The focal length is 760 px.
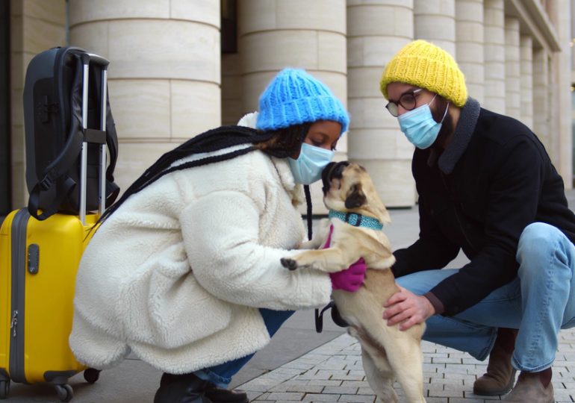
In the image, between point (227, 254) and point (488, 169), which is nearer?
point (227, 254)

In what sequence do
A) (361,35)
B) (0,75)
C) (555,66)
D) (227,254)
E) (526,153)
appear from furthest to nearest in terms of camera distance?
1. (555,66)
2. (361,35)
3. (0,75)
4. (526,153)
5. (227,254)

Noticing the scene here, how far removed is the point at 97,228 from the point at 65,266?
0.35m

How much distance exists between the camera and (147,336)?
10.5 ft

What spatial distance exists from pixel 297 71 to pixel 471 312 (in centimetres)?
147

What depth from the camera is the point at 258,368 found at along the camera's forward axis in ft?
15.2

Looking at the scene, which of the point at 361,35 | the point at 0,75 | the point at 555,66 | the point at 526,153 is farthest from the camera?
the point at 555,66

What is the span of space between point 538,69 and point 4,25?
37.4 meters

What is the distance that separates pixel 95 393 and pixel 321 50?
39.3 ft

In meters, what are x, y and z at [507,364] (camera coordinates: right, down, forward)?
(1.16, 0.86, 4.00)

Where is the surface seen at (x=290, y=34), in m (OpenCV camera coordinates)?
(0.07, -3.31, 15.09)

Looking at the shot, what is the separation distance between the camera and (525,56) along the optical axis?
39875mm

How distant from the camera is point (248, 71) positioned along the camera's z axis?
628 inches

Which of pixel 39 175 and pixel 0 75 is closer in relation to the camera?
pixel 39 175

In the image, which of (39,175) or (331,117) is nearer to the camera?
(331,117)

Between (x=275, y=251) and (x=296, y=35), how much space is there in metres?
12.4

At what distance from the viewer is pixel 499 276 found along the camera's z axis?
3502 millimetres

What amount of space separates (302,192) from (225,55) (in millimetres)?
16801

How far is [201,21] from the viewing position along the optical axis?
1127 cm

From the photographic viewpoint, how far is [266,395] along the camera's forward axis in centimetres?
400

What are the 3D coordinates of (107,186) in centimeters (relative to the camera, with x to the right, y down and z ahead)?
(-107, -9, 452)

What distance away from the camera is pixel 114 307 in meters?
3.22

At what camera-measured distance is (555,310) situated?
344 centimetres
